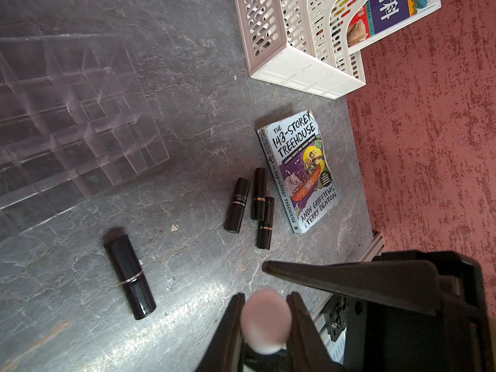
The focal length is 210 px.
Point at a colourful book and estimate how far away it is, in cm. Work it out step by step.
Location: (290, 138)
Edges: (283, 119), (319, 219)
Apparent size = √((319 - 283)² + (219 - 119)²) = 106 px
Real size ≈ 19.4 cm
Distance from the camera = focal length · real size / apparent size = 210 · 19.4 / 106 = 38.4 cm
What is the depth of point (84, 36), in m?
0.210
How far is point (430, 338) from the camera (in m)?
0.094
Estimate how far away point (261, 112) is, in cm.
38.0
